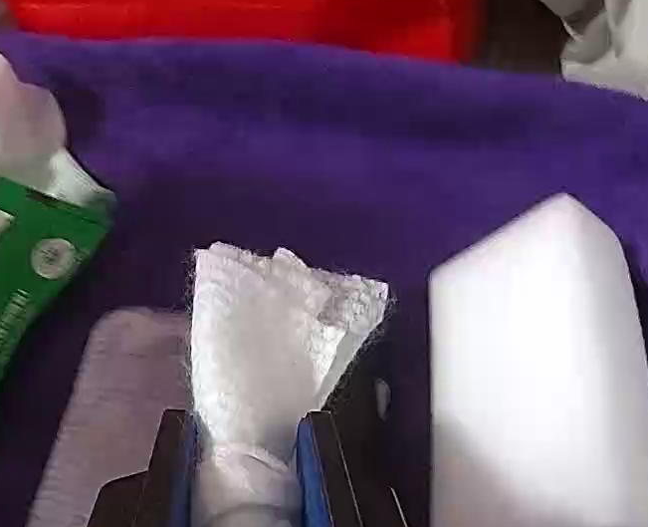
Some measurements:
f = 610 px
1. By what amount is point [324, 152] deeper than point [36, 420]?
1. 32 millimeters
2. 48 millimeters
2
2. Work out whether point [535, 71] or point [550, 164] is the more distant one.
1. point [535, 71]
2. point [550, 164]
1
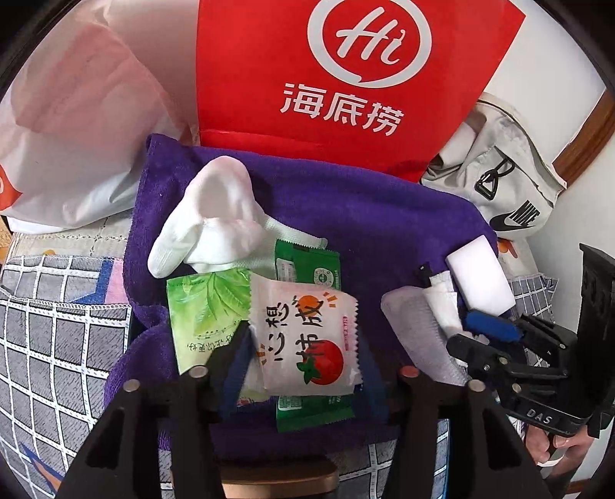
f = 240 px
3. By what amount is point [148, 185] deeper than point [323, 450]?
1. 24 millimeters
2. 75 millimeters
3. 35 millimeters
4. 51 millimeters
3
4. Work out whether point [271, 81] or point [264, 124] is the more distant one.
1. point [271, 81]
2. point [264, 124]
2
